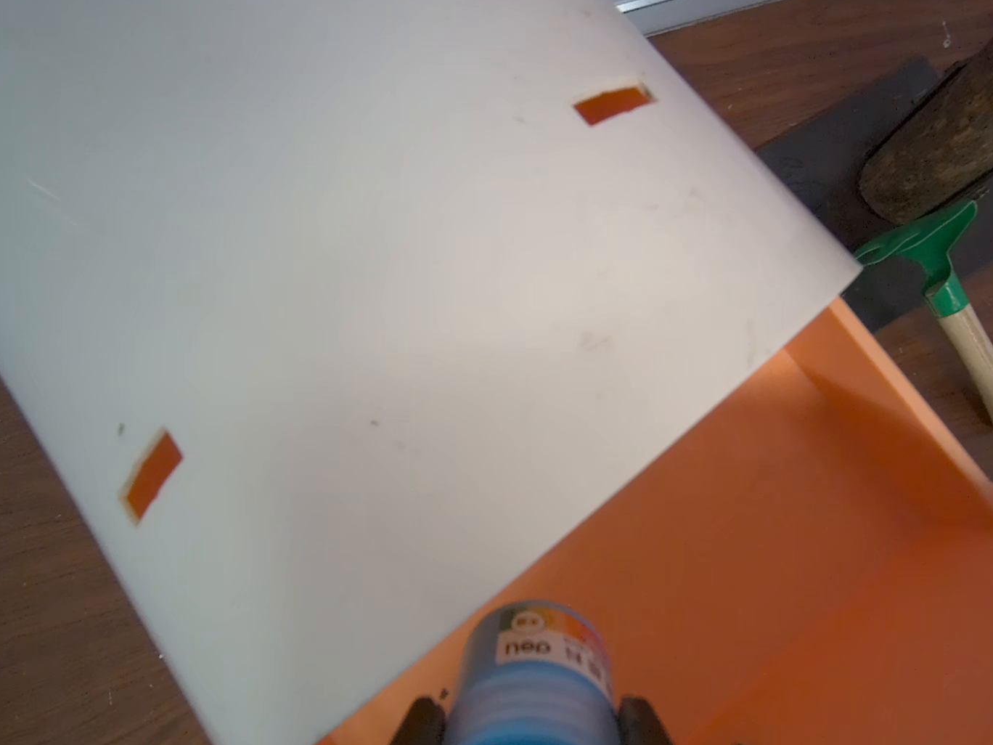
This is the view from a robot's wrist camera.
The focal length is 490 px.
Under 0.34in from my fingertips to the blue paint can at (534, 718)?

no

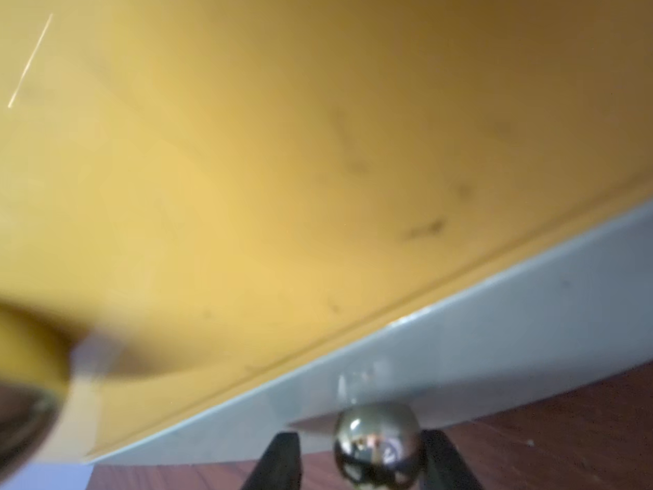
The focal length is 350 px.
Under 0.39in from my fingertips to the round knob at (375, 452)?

no

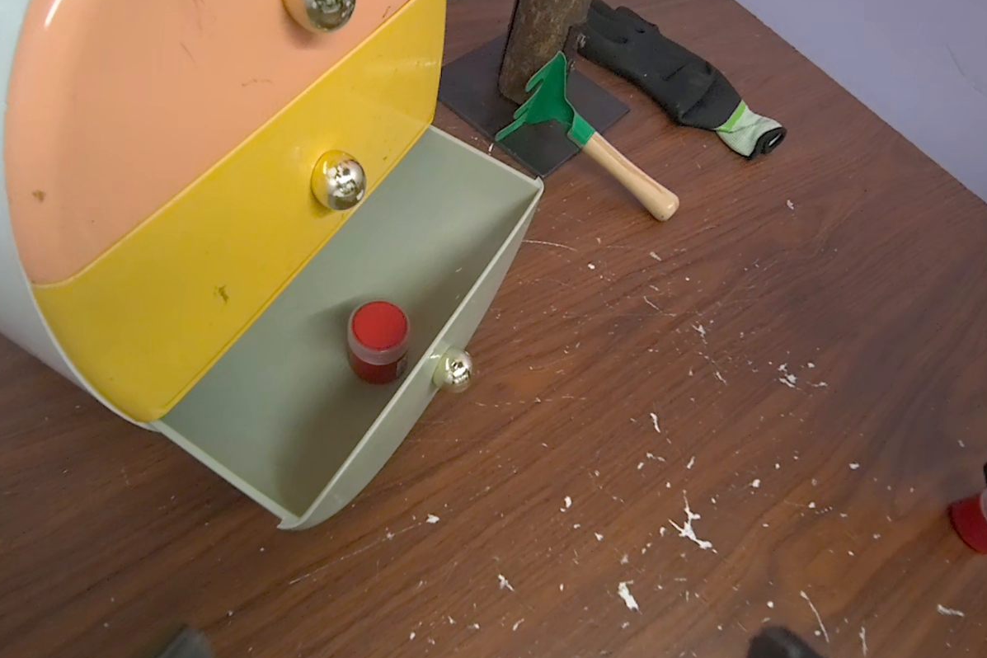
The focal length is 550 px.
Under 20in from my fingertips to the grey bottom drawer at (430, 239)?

yes

